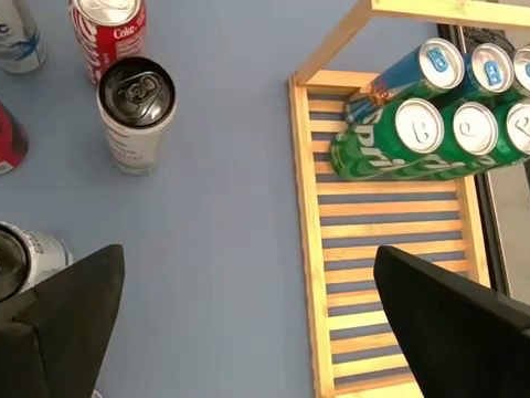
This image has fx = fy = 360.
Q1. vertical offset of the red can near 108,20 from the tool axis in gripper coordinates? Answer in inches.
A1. It's 3.6 inches up in the gripper's frame.

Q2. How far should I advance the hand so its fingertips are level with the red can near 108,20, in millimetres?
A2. About 220 millimetres along the axis.

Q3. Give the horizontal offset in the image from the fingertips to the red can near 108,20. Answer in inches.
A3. Just about 3.9 inches left.

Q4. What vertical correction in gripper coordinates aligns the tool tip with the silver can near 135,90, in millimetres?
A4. You'd move 41 millimetres up.

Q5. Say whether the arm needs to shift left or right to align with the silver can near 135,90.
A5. Hmm, left.

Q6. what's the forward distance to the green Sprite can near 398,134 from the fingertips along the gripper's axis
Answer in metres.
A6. Roughly 0.237 metres ahead of the tips.

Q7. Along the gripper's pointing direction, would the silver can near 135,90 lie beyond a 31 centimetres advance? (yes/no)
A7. No.

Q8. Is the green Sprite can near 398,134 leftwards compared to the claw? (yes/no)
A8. No.

